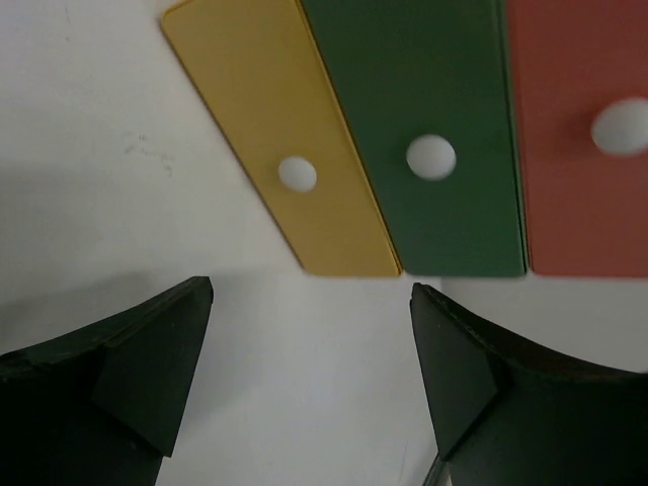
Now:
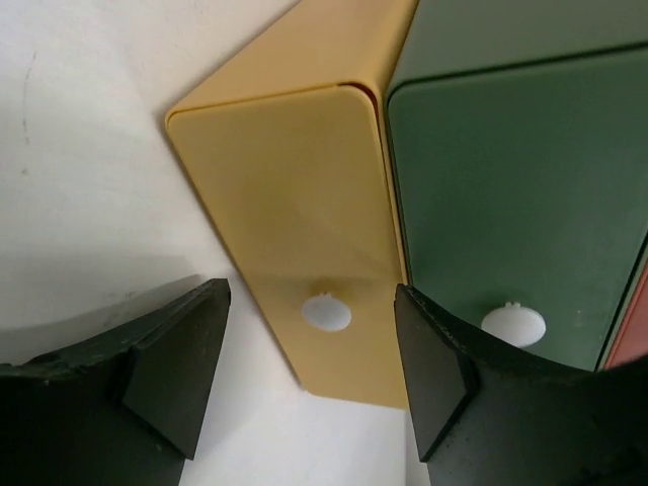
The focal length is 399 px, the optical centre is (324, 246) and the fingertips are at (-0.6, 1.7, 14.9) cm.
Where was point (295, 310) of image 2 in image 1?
[275, 174]
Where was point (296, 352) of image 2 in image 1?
[288, 226]
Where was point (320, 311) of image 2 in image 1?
[293, 172]
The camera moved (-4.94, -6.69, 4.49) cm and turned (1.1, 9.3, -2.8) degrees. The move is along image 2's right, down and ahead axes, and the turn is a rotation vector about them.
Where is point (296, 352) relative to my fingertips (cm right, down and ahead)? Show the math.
In image 1: (288, 226)
Lens distortion: small
Corrected for the turn = (288, 226) rotated by (-1.1, -9.3, 2.8) degrees = (222, 230)
Shift in y = 230 - 352 = -122 px
Pixels from centre = 230 - 246 = -16 px
Depth = (focal length · move down - pixels from centre · move ahead) / shift = (399 · (-6.69) - (-16) · 4.49) / (-122) = (-2669.31 - (-71.84)) / (-122) = -2597.47 / (-122) = 21.3 cm
Right of the camera = (x - centre x) · depth / focal length = (296 - 324) · 21.3 / 399 = -1.5 cm
Down from the camera = (y - centre y) · depth / focal length = (352 - 246) · 21.3 / 399 = 5.7 cm
Offset = (right, down, depth) - fingertips = (-1.5, 5.7, 21.3) - (-0.6, 1.7, 14.9) = (-0.9, 4.0, 6.4) cm
Between the fingers? no
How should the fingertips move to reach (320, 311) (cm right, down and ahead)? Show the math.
In image 1: (293, 172)
Lens distortion: small
Corrected for the turn = (293, 172) rotated by (-1.1, -9.3, 2.8) degrees = (230, 175)
Shift in y = 175 - 311 = -136 px
Pixels from centre = 175 - 246 = -71 px
Depth = (focal length · move down - pixels from centre · move ahead) / shift = (399 · (-6.69) - (-71) · 4.49) / (-136) = (-2669.31 - (-318.79)) / (-136) = -2350.52 / (-136) = 17.3 cm
Right of the camera = (x - centre x) · depth / focal length = (320 - 324) · 17.3 / 399 = -0.2 cm
Down from the camera = (y - centre y) · depth / focal length = (311 - 246) · 17.3 / 399 = 2.8 cm
Offset = (right, down, depth) - fingertips = (-0.2, 2.8, 17.3) - (-0.6, 1.7, 14.9) = (0.4, 1.1, 2.4) cm
Between the fingers? no
